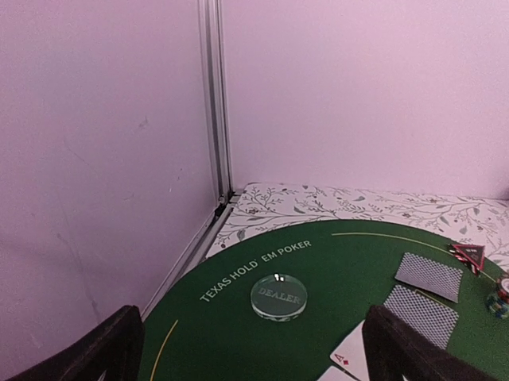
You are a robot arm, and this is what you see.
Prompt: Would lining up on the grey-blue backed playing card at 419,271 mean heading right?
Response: Yes.

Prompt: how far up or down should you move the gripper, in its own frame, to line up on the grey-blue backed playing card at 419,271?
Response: Down by 130 millimetres.

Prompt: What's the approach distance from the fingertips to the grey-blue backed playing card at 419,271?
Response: 149 millimetres.

